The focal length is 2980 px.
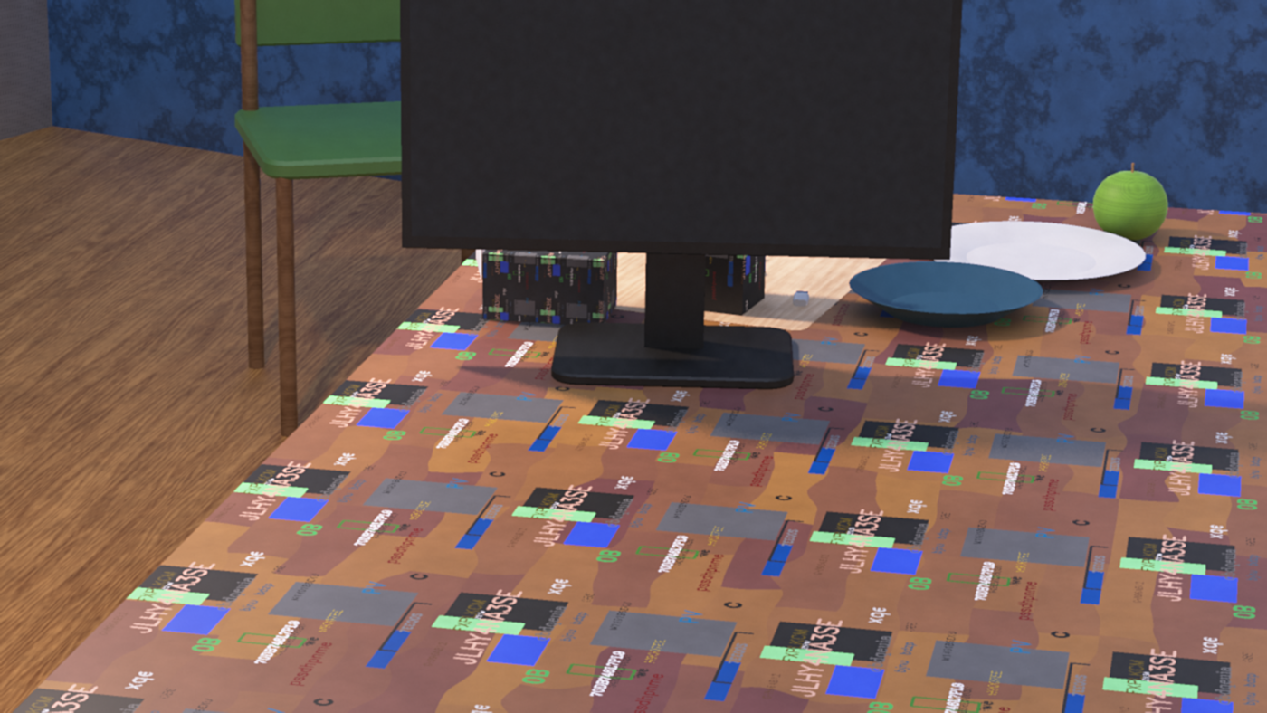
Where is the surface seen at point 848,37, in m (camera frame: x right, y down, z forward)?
(0.192, -0.285, 2.655)

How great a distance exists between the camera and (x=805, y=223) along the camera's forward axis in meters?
2.71

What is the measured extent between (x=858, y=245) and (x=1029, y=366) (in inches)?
7.83

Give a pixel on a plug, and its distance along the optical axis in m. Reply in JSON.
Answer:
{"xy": [801, 299], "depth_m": 2.927}

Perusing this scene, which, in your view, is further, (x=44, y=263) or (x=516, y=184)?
(x=44, y=263)

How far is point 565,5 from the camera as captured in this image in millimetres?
2655

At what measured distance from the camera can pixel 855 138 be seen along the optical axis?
2.68 m

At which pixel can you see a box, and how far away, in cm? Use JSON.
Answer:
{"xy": [548, 286], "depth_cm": 284.8}

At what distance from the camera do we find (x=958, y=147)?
19.128 ft

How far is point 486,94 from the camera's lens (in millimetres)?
2681

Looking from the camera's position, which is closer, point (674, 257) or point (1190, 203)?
point (674, 257)

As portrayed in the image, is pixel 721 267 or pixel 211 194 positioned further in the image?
pixel 211 194

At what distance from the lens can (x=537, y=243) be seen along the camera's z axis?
272.0cm

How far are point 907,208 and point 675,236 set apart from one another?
0.21 metres

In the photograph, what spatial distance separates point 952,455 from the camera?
250.4 cm

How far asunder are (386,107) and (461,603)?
301.8 cm

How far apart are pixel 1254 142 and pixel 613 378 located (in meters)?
3.11

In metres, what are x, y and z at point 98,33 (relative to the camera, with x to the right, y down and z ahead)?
(-1.234, -0.744, 6.861)

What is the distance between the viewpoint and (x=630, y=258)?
10.147 feet
